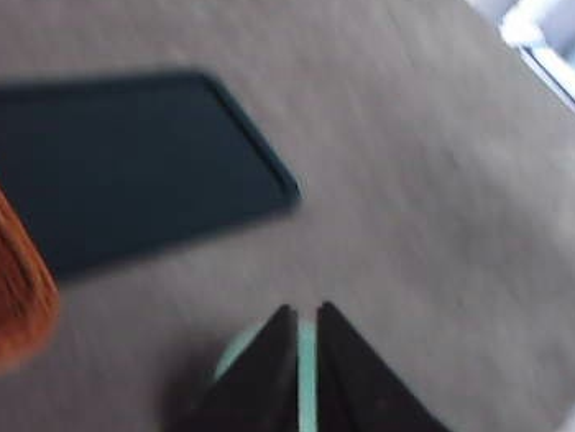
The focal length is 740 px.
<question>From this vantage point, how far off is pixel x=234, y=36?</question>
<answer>72.8cm</answer>
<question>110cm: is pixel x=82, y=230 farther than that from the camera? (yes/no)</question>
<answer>no</answer>
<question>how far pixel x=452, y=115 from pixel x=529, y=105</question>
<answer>18.2cm</answer>
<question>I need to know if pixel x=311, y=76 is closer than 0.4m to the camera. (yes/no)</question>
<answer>no</answer>
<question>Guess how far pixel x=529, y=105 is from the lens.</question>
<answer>97.3cm</answer>
